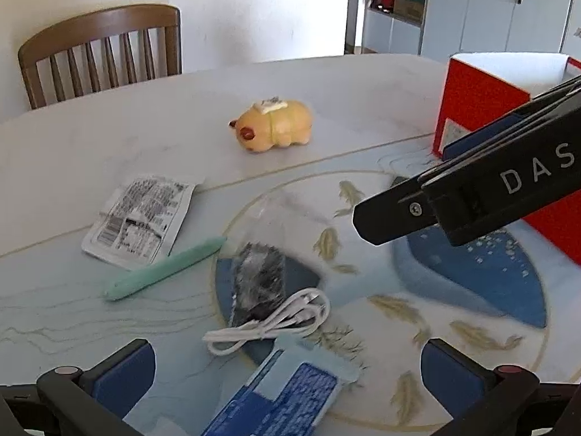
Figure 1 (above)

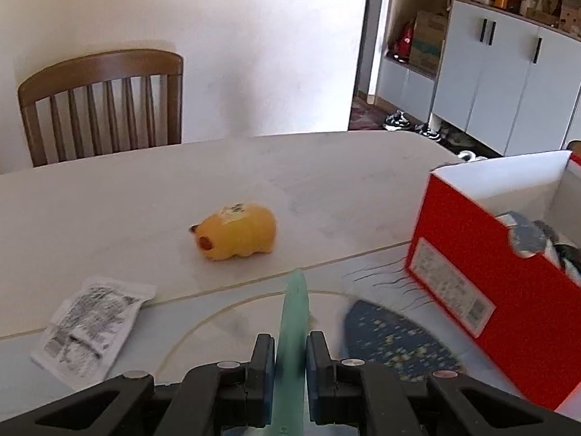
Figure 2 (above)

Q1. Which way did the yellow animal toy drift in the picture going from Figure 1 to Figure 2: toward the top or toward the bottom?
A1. Toward the bottom

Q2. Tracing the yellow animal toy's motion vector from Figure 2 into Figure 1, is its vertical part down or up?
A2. Up

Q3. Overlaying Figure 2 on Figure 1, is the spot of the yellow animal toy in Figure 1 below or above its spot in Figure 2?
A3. Above

